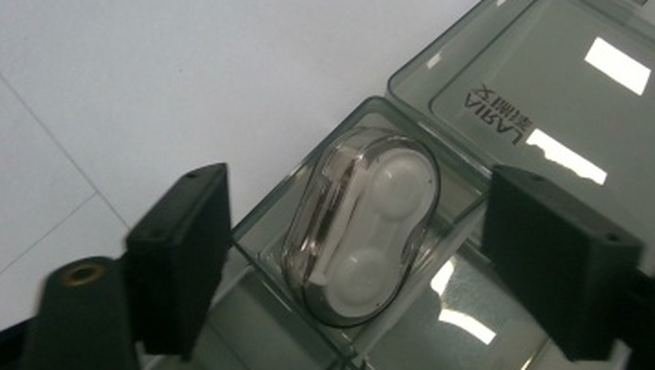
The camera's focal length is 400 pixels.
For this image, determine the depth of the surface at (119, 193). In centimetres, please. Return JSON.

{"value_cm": 16.1}

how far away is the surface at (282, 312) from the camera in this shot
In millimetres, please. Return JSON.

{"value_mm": 145}

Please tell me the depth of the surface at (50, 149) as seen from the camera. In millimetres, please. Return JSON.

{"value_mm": 167}

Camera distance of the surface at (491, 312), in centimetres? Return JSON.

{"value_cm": 14.5}

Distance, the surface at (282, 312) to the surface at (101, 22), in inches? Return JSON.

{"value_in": 6.4}

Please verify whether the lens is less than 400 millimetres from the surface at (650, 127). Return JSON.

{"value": true}

